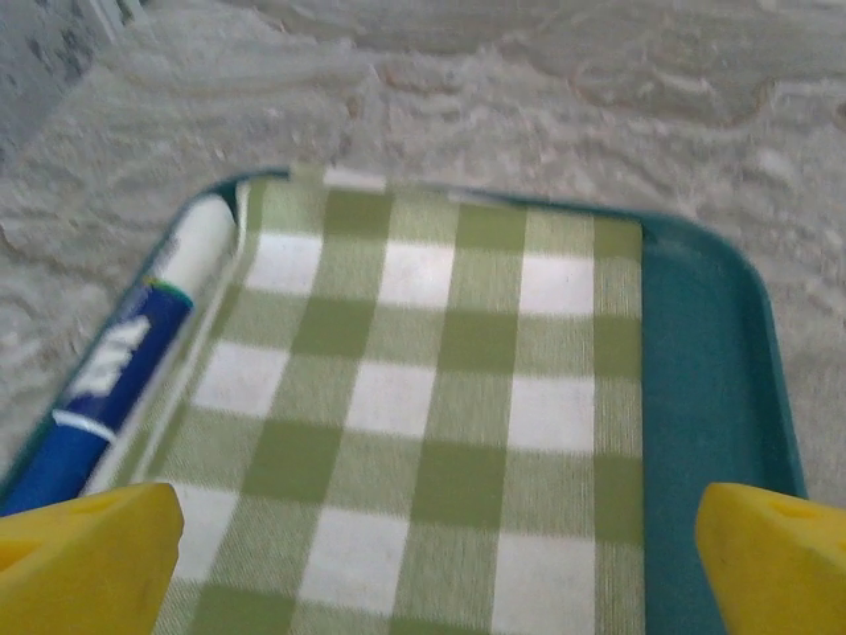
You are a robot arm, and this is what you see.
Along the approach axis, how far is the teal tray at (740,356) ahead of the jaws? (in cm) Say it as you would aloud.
eight centimetres
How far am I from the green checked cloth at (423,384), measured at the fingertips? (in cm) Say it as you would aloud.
eight centimetres
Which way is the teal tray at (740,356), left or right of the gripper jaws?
right
